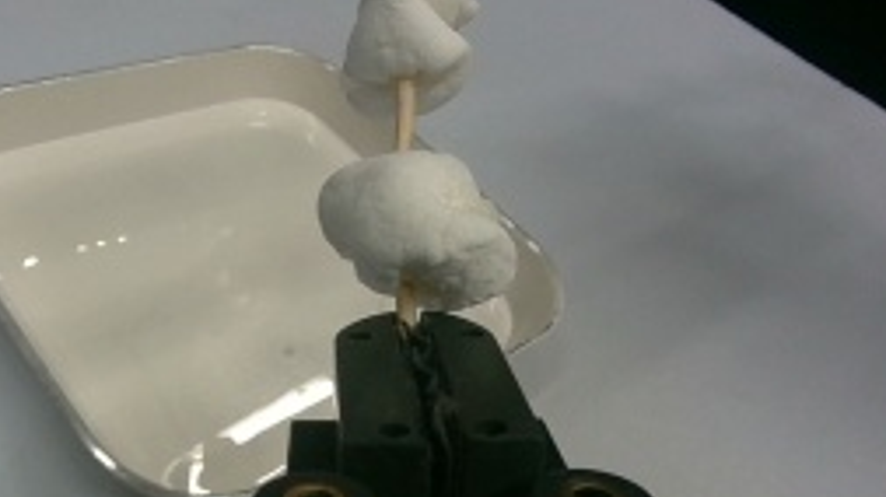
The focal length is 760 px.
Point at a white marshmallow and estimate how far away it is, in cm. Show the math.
Location: (411, 222)
Endpoints: (357, 265), (480, 197)
Size in the image = sqrt((480 - 357)^2 + (265 - 197)^2) = 141 px
True size ≈ 2.2 cm
Depth = focal length * true size / size in the image = 760 * 2.2 / 141 = 11.9 cm
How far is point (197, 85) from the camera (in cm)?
26.4
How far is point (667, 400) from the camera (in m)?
0.237
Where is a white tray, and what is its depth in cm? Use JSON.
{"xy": [120, 183], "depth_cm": 23.6}
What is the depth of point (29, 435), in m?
0.177
